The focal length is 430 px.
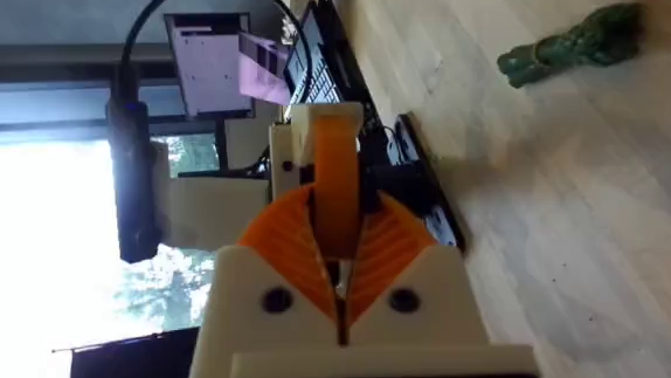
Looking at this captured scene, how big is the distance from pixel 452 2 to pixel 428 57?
0.071m

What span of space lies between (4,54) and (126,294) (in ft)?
5.087

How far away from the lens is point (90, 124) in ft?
8.852

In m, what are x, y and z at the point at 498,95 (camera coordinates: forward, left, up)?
(0.373, -0.142, 0.081)

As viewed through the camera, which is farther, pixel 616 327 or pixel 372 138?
pixel 372 138

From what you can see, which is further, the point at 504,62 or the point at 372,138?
the point at 372,138

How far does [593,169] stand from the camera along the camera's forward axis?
282mm

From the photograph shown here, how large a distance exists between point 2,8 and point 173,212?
8.906ft

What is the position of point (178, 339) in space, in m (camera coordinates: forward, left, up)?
(1.643, 0.606, -0.582)

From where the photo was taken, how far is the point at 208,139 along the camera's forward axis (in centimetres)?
304.3

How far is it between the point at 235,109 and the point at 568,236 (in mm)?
2081

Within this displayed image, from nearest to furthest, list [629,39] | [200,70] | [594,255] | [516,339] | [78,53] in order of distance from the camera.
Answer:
[629,39], [594,255], [516,339], [200,70], [78,53]

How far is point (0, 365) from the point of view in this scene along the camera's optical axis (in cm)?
234.1

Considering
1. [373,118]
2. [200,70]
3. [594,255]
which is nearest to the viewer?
[594,255]

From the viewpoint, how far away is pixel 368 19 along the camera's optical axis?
67.4 centimetres

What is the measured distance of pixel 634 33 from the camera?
0.248 m

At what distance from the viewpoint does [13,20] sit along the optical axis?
7.585 feet

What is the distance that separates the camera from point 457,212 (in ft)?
1.473

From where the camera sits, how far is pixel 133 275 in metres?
2.650

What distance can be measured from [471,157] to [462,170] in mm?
22

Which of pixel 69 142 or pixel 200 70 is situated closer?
pixel 200 70

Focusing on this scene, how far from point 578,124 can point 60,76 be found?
9.350ft

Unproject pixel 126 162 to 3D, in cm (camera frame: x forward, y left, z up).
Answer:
(32.1, 15.7, 2.0)
